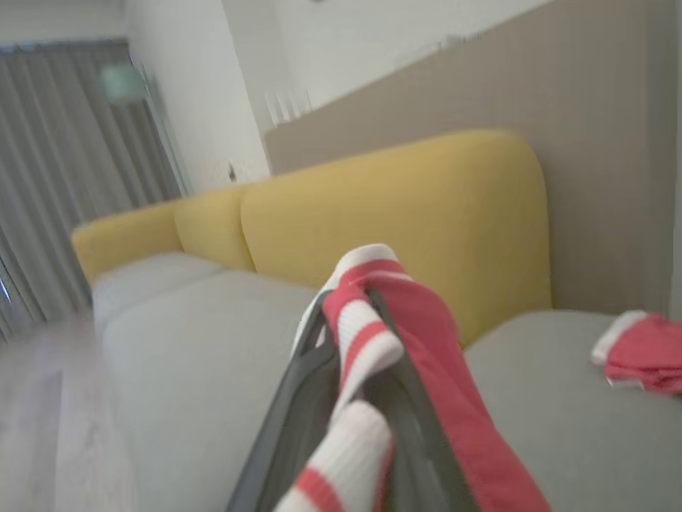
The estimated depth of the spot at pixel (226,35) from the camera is 168.0 centimetres.
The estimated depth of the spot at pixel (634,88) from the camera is 62.6 centimetres.
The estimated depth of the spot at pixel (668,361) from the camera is 35.0 centimetres.
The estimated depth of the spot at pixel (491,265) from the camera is 68.6 centimetres.
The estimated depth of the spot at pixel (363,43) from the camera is 141.0 centimetres.
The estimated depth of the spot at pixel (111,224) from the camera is 230.6 centimetres.
